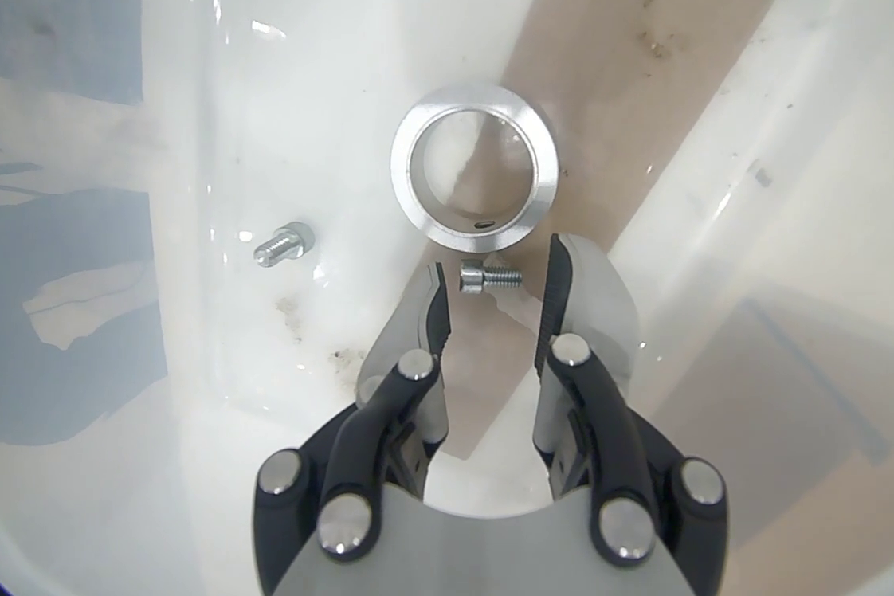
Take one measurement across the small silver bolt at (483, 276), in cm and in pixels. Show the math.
Physical span ≈ 2.2 cm
Opposite edges: (460, 276), (521, 276)
Apparent span = 521 − 460 = 61 px
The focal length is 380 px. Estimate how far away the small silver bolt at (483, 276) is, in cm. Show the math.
Depth = focal length × physical span ÷ apparent span = 380 × 2.2 ÷ 61 = 13.7 cm
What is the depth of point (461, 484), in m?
0.203
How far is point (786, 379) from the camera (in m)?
0.117
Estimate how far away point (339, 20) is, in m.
0.108
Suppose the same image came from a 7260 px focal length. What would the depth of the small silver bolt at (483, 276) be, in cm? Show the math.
Depth = focal length × physical span ÷ apparent span = 7260 × 2.2 ÷ 61 = 261.8 cm
